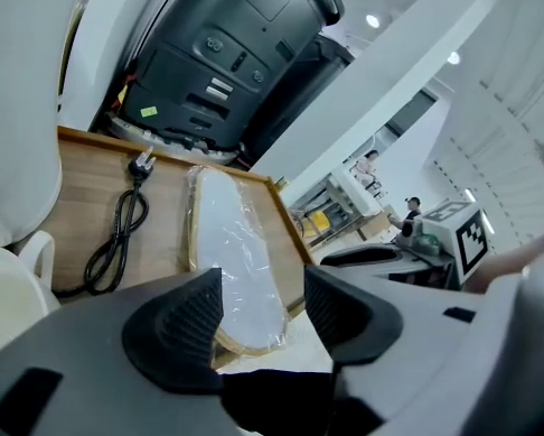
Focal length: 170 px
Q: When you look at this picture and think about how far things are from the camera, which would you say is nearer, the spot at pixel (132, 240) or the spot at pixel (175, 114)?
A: the spot at pixel (132, 240)
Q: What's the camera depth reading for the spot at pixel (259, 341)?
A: 15.9 centimeters
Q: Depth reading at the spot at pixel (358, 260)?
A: 20.8 centimeters
